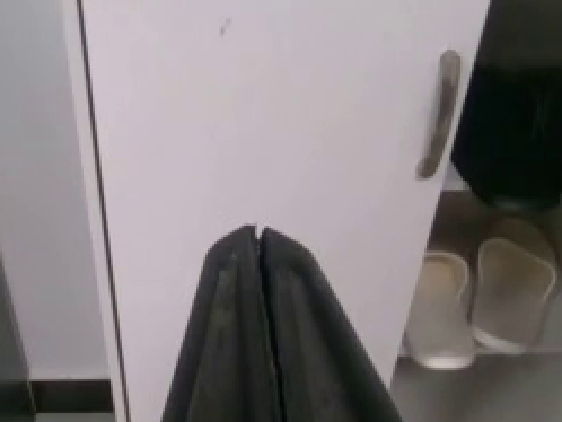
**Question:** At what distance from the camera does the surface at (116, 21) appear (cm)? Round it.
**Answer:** 44

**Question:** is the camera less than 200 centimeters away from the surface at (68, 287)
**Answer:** Yes

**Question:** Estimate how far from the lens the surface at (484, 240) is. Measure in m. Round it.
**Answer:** 0.86

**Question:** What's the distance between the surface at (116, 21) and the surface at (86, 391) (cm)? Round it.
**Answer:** 73

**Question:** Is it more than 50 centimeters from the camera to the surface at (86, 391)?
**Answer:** Yes

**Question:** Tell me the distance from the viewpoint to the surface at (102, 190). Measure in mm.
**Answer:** 511

